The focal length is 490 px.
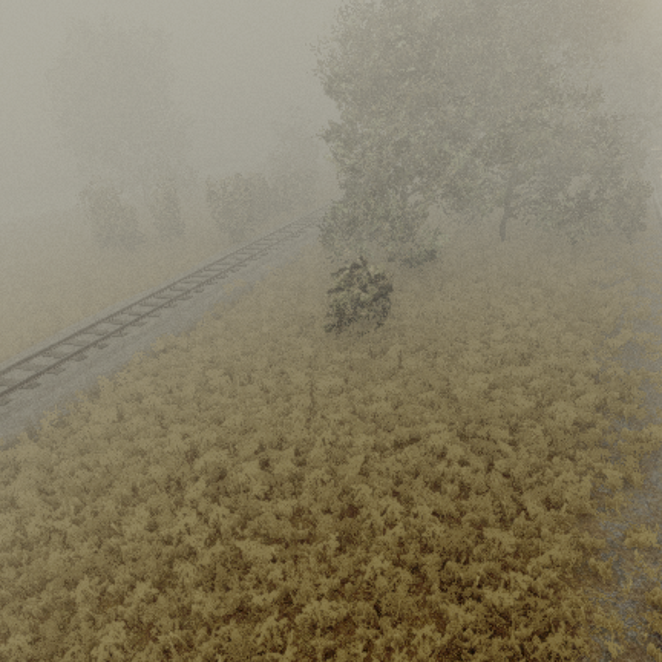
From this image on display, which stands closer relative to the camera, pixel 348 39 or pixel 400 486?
pixel 400 486

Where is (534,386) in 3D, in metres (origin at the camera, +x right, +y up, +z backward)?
(6.53, -1.83, -15.13)

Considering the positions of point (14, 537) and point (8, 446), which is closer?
point (14, 537)

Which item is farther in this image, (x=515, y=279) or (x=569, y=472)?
(x=515, y=279)

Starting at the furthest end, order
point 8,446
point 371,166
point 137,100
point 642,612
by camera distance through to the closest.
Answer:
point 137,100, point 371,166, point 8,446, point 642,612

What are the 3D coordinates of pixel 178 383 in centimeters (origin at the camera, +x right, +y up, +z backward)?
(-530, -196, -1764)

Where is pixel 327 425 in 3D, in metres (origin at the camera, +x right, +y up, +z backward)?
(-0.07, -2.76, -13.93)

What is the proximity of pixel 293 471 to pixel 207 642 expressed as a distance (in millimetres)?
4696

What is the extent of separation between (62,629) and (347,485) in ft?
20.8

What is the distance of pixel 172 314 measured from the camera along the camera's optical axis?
2272cm

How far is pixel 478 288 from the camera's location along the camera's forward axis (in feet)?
75.3

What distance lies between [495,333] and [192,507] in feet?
39.2

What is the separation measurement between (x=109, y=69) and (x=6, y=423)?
114 ft

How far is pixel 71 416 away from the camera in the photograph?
639 inches

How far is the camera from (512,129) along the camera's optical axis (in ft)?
68.7

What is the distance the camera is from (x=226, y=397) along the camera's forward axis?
636 inches

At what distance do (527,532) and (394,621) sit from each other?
353cm

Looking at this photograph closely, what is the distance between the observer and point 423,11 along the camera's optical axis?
2142 cm

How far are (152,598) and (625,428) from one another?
1204 centimetres

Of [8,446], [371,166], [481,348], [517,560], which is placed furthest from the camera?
[371,166]

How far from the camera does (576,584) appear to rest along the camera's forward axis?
870 centimetres
